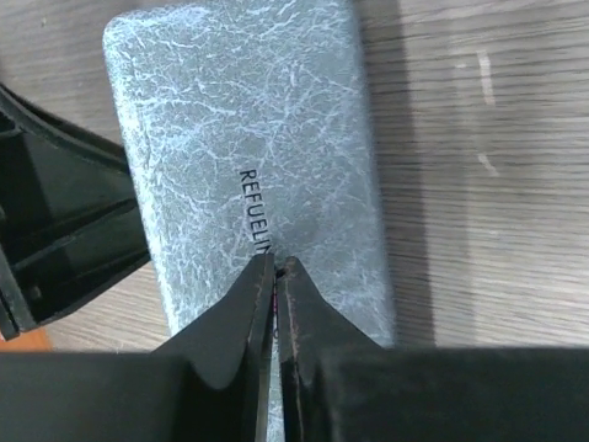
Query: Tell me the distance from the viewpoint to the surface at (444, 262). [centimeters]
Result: Around 18.3 cm
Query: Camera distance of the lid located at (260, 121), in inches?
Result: Around 5.6 in
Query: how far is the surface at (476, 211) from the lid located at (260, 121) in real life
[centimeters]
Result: Around 7.6 cm
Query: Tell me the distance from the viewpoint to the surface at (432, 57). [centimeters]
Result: Around 16.1 cm
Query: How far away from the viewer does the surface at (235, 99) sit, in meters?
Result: Around 0.140 m
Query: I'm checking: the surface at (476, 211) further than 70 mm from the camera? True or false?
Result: True
